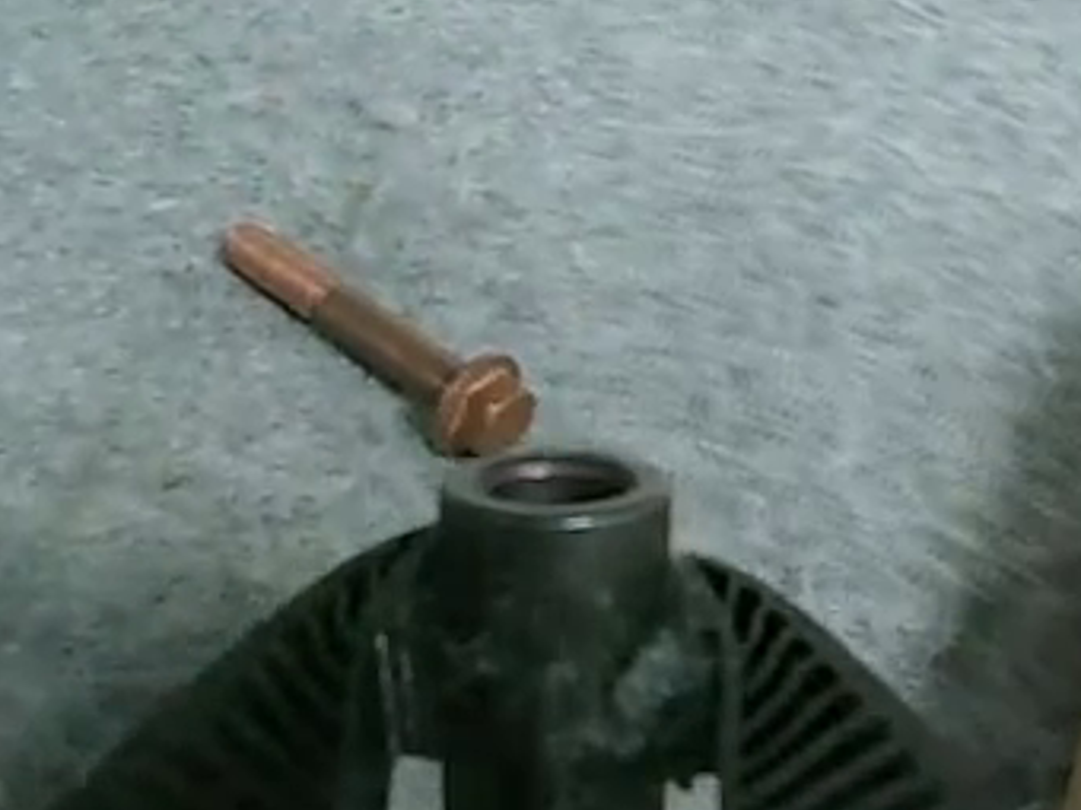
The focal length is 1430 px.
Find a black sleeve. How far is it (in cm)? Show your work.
Pixel: (554, 690)
Opposite edges: (389, 694), (720, 694)
Span in the image = 720 - 389 = 331 px
Actual span ≈ 2.5 cm
Distance = focal length × actual span / span in the image = 1430 × 2.5 / 331 = 10.8 cm
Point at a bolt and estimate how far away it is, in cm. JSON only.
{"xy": [379, 341], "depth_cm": 25.6}
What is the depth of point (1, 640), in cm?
21.1
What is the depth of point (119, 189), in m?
0.288
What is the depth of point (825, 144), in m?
0.337
